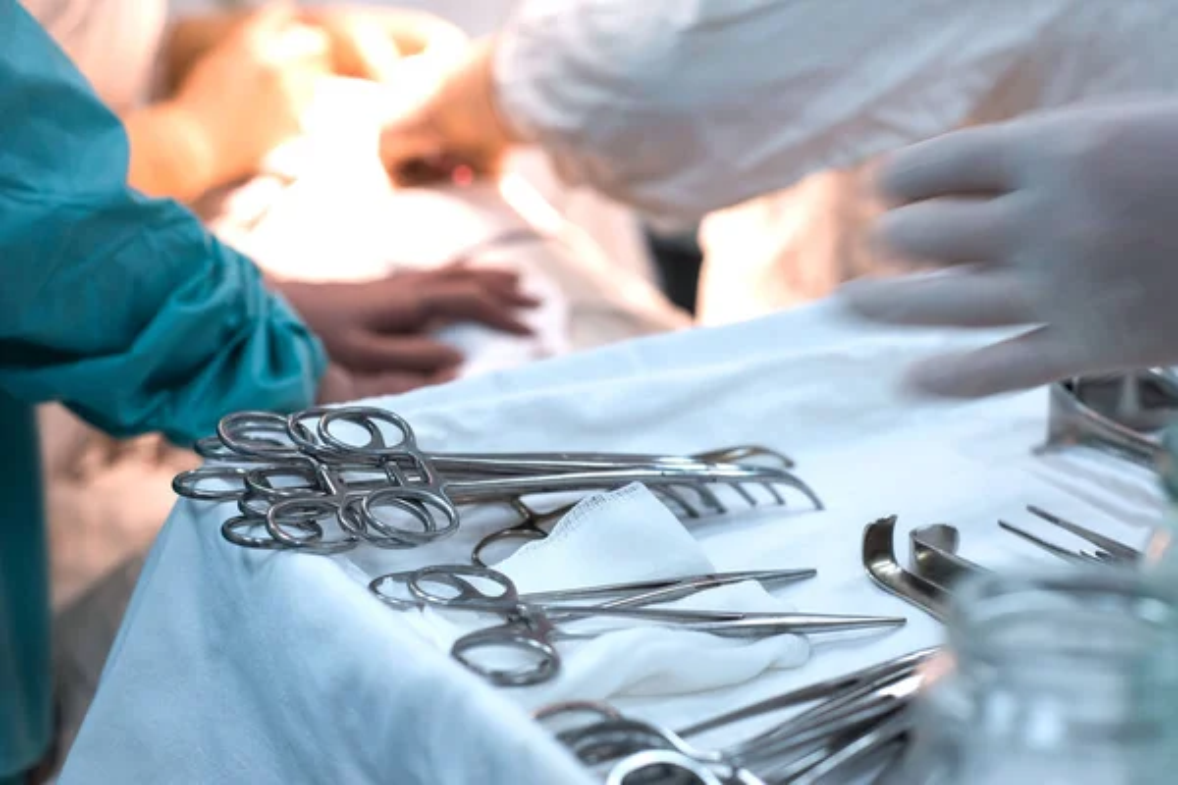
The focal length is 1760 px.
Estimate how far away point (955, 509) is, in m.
0.756
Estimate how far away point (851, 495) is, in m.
0.777
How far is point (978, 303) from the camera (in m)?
0.687
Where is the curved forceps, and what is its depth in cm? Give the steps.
Pixel: (544, 617)
Edges: (411, 593), (898, 625)
Apparent size = √((898 − 411)² + (625 − 593)²) = 488 px
Real size ≈ 17.4 cm
Depth = focal length × real size / apparent size = 1760 × 17.4 / 488 = 62.8 cm
